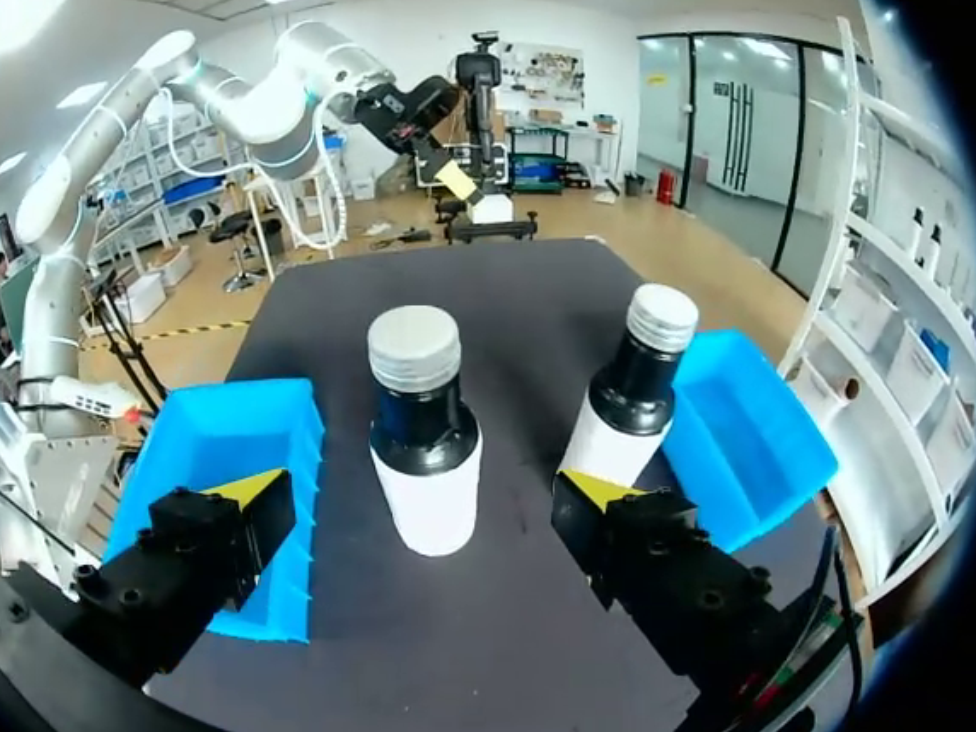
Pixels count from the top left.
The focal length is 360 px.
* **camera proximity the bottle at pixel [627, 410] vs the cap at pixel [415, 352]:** The cap
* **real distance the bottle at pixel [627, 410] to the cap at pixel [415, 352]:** 13.4 cm
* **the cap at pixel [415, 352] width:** 3.7 cm
